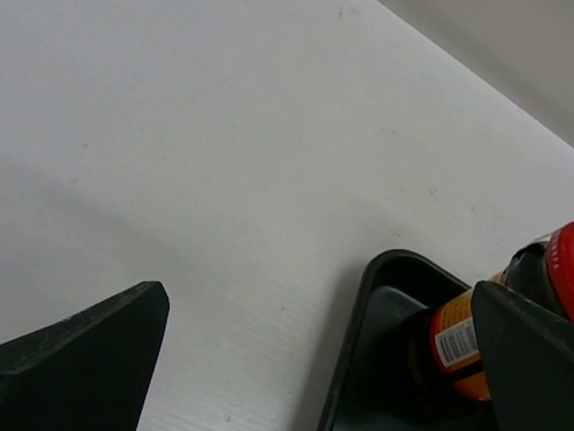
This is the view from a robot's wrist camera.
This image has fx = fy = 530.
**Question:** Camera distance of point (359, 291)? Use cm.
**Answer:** 30.3 centimeters

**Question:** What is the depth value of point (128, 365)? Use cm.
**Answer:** 12.7 centimeters

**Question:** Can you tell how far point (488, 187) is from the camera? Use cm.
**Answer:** 45.5 centimeters

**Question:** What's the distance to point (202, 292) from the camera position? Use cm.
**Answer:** 28.1 centimeters

